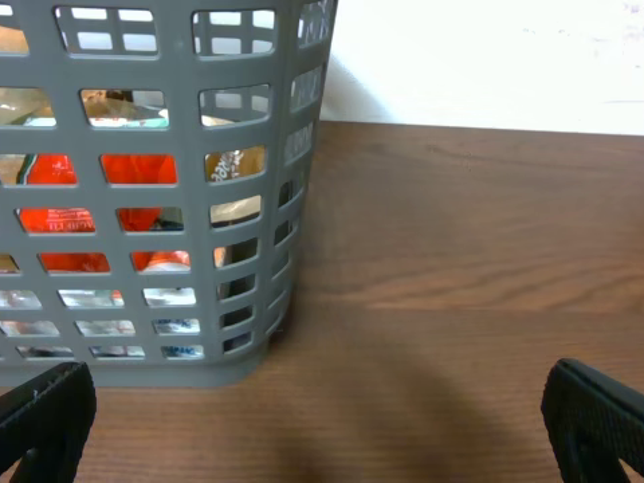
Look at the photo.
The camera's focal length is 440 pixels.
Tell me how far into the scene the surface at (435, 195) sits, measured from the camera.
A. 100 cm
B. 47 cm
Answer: B. 47 cm
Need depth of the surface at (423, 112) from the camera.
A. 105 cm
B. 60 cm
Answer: B. 60 cm
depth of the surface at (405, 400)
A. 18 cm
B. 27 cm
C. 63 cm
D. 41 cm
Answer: B. 27 cm
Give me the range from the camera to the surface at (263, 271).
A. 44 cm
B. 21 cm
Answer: B. 21 cm
